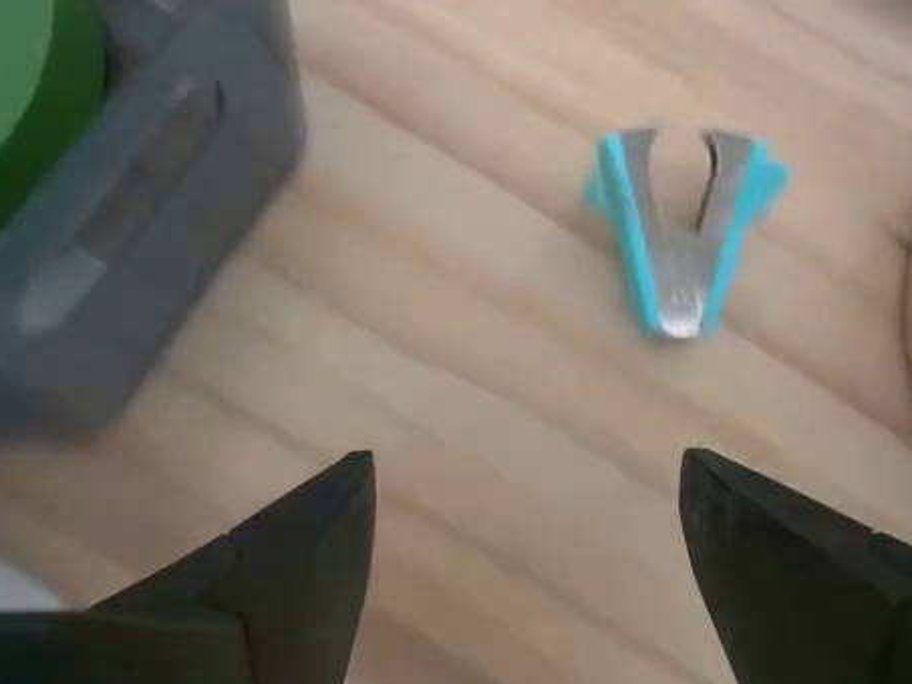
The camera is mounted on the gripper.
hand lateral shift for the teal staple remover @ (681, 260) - 5 centimeters to the right.
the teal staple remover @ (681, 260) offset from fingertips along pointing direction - 8 centimeters.
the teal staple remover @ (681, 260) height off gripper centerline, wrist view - 2 centimeters up.
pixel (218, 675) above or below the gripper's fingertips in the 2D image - Below.
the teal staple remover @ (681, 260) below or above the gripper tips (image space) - Above.
